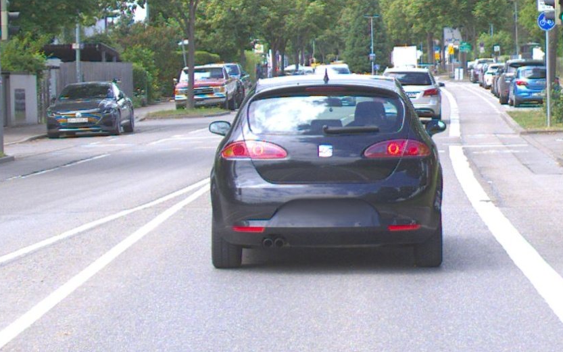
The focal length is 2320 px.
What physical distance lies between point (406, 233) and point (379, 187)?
0.48 meters

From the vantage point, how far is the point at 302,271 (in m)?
16.8

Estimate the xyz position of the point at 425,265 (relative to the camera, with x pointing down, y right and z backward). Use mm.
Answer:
(638, 1030, -16578)

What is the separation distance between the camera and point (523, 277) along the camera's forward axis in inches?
642

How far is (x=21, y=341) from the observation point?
12.6 meters

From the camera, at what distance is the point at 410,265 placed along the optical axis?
16.8 m

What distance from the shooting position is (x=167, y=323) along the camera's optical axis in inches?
530

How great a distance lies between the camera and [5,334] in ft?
42.5

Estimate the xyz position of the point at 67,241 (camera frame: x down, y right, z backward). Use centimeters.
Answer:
(56, -183, -1997)

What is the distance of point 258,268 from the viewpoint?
55.6ft

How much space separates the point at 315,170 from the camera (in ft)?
53.3

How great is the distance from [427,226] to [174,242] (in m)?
3.94

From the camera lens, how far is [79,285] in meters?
15.8

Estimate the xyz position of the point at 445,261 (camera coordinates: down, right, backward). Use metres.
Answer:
(0.61, 1.17, -16.55)
